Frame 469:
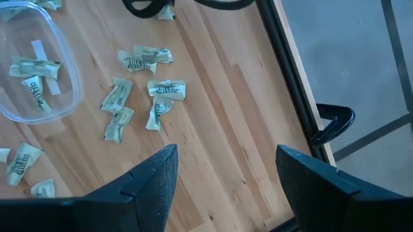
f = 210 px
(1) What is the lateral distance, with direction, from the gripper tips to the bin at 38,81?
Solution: 10 inches left.
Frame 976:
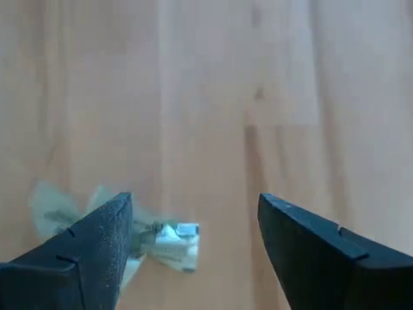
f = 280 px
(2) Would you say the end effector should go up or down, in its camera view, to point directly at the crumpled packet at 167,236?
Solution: Down.
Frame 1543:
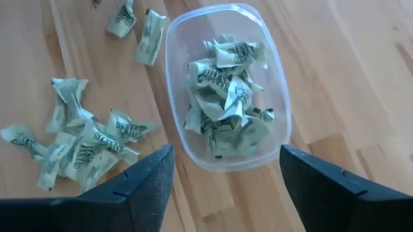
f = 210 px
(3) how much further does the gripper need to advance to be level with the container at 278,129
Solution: Roughly 4 inches.
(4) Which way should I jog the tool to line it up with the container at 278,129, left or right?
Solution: Right.
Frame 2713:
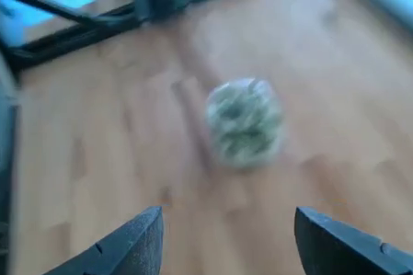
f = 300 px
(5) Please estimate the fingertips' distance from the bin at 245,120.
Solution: Roughly 13 inches.
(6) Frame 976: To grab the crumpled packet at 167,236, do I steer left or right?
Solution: Left.
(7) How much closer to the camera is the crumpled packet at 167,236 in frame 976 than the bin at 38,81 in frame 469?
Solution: 7 inches.
